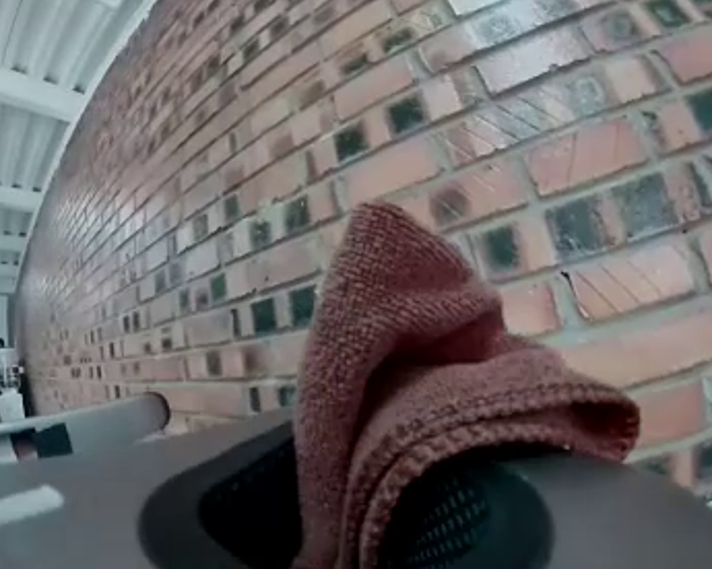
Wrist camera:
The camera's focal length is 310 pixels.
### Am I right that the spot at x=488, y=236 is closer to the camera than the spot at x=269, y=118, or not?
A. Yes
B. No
A. Yes

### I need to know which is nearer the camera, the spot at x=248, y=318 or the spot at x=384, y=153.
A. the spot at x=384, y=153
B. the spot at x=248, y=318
A. the spot at x=384, y=153

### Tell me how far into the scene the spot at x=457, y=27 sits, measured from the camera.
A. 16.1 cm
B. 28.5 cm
B. 28.5 cm

